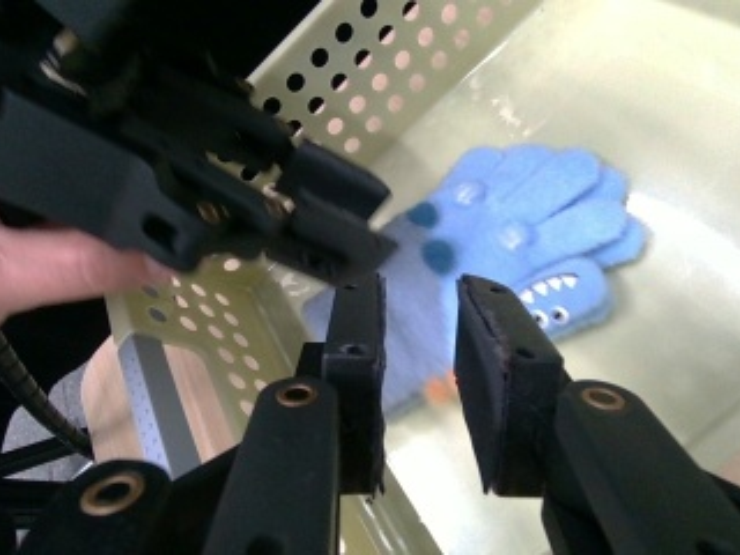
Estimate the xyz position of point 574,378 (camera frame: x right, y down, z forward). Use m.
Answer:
(0.075, 0.037, 0.184)

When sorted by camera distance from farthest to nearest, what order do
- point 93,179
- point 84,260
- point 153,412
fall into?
point 153,412
point 84,260
point 93,179

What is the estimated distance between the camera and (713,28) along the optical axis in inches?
8.22

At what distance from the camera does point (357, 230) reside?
0.159m

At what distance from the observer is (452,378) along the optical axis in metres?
0.184

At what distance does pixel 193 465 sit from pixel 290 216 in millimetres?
88

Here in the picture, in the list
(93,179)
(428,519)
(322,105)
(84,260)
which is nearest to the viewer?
(93,179)

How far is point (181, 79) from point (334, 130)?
0.331ft

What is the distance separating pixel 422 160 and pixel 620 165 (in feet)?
0.315

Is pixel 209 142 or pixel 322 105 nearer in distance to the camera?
pixel 209 142

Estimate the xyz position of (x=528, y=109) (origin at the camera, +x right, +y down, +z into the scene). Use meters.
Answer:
(0.076, -0.081, 0.241)

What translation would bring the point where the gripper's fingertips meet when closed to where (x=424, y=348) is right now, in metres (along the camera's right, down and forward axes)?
(0.012, 0.020, 0.078)

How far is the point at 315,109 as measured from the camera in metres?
0.244

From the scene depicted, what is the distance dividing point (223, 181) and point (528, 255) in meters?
0.114

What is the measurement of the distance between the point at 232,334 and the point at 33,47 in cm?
15.0

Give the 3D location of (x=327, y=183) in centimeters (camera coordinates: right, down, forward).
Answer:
(-1.6, -3.5, 18.9)

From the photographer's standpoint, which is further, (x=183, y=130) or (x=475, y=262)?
(x=475, y=262)

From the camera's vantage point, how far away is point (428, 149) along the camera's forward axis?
26.3cm

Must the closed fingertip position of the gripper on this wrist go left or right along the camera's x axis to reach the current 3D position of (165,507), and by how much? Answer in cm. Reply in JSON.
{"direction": "left", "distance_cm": 3.0}

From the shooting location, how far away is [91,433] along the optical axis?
0.313 meters

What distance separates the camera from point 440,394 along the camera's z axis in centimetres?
18.6

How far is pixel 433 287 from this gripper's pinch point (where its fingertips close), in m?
0.088

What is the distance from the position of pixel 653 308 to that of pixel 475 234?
69mm

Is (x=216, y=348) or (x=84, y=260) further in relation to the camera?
(x=216, y=348)

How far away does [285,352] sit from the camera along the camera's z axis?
0.260 meters

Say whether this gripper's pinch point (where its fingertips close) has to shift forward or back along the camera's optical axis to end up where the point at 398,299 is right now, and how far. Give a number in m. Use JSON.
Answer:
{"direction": "forward", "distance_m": 0.090}

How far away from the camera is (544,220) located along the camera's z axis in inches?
7.76
